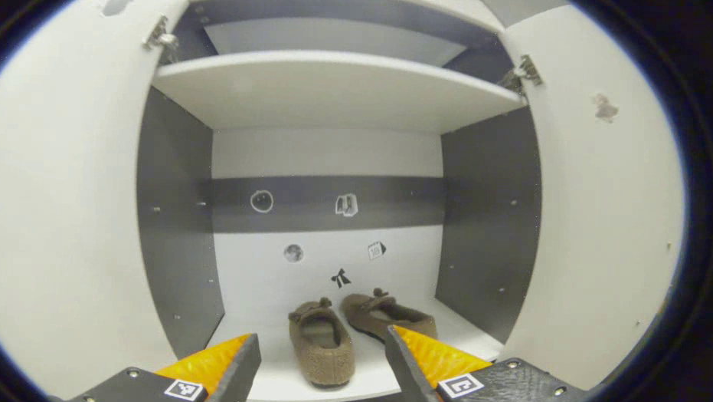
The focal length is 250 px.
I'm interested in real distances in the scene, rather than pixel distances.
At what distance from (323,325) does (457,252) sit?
0.326 m

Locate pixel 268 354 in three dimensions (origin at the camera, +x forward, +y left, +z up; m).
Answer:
(0.314, 0.136, -0.292)

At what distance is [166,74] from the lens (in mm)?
174

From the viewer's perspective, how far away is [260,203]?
0.457 m

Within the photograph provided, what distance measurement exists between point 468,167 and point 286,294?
487 millimetres

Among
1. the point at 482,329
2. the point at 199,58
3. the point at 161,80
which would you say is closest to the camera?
the point at 161,80

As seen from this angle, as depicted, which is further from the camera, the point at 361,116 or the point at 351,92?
the point at 361,116

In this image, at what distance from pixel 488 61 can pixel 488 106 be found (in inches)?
4.86

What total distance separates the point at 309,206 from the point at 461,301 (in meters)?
0.405

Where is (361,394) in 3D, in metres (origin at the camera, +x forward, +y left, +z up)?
(0.231, -0.022, -0.294)

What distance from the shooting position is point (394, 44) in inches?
16.76

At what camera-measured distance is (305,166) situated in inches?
18.79

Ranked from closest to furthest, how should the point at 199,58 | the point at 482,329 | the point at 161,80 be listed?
the point at 161,80
the point at 199,58
the point at 482,329

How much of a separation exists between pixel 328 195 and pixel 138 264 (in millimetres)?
376

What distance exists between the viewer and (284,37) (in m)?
0.362

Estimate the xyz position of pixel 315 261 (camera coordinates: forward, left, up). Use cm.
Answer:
(49.2, 8.4, -14.3)

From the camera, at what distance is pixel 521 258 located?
12.69 inches

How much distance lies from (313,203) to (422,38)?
0.513m

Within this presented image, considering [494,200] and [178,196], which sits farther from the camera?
[494,200]

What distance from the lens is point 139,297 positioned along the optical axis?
0.481ft

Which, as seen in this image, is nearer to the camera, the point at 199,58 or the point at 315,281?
the point at 199,58

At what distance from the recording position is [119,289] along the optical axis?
11.9 cm

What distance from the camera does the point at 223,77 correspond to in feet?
0.730
